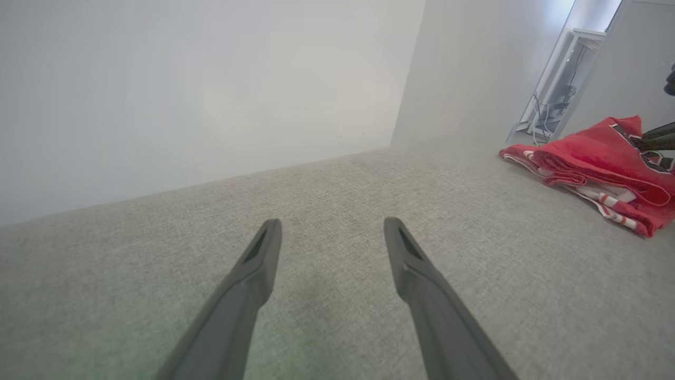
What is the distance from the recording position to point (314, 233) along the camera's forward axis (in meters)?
0.17

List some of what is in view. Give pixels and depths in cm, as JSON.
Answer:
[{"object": "garment", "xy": [596, 159], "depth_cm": 29.2}, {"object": "pale wall", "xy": [184, 89], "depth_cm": 34.2}]

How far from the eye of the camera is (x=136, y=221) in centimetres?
15.7

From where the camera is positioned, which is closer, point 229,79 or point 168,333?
point 168,333

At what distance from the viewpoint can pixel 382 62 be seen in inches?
20.37

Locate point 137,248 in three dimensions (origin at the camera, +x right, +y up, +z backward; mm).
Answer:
(-110, -26, -138)

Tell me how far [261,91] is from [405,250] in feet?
1.29

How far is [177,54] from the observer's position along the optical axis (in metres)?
0.32

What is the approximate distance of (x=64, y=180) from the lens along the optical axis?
1.021ft

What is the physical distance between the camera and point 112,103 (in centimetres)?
30.3

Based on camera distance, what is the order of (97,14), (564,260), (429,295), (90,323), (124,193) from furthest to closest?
(124,193) → (97,14) → (564,260) → (90,323) → (429,295)

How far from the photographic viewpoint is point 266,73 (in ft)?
1.30

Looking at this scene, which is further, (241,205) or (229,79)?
(229,79)

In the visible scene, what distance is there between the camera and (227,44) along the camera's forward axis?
343 mm

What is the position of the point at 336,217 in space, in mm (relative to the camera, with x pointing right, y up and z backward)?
(0, -11, -183)

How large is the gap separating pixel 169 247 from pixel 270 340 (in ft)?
0.27

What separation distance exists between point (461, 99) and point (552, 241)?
756 millimetres

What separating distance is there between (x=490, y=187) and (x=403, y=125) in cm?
52.6
